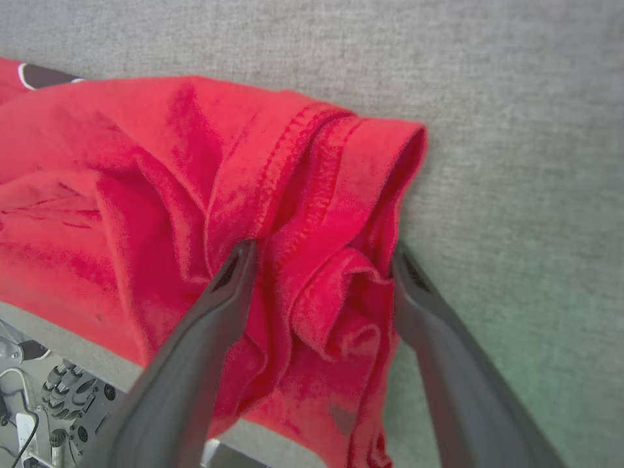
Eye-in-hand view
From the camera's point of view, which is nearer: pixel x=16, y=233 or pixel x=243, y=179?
pixel x=243, y=179
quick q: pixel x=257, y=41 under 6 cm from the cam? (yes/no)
no
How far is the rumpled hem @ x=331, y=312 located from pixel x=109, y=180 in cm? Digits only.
10.3
